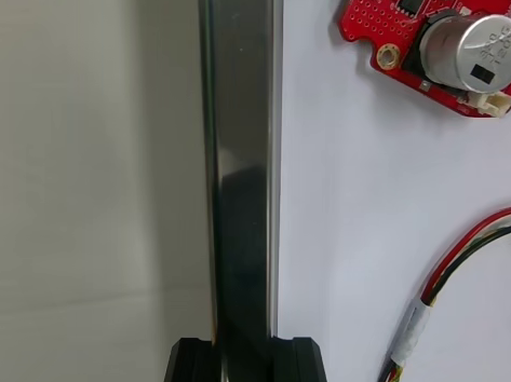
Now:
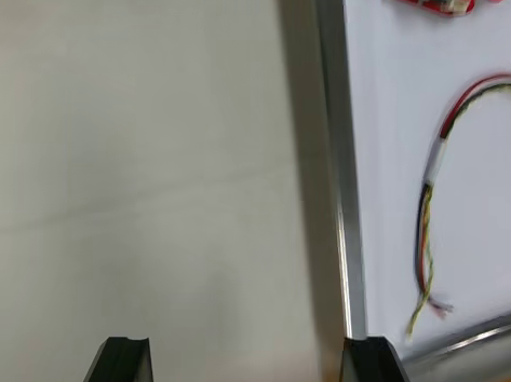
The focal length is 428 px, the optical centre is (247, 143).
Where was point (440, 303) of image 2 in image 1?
out of view
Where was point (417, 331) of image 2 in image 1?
out of view
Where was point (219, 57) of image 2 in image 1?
out of view
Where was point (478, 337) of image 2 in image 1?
out of view
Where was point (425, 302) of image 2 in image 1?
out of view
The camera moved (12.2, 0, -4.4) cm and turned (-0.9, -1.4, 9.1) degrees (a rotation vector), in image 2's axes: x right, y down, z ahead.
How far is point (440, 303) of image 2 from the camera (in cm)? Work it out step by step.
Match in image 1: out of view, so can't triangulate
Estimated depth ≈ 26.5 cm
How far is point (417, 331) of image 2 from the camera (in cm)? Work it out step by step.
Match in image 1: out of view, so can't triangulate
Estimated depth ≈ 26.7 cm
